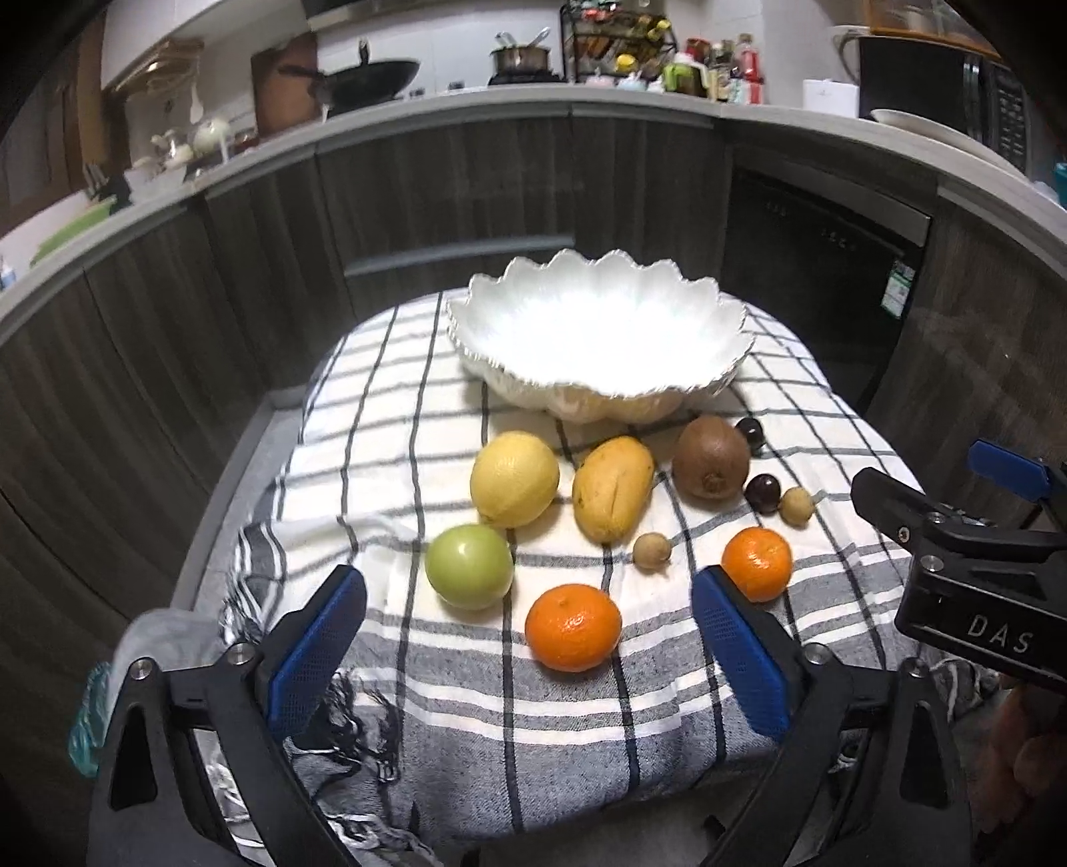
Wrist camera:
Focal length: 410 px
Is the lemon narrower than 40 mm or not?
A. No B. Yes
A.

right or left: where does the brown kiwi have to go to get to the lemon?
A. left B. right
A.

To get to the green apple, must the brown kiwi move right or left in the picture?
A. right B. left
B.

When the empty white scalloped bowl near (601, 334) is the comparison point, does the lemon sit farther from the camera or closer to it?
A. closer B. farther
A.

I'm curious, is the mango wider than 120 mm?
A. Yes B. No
B.

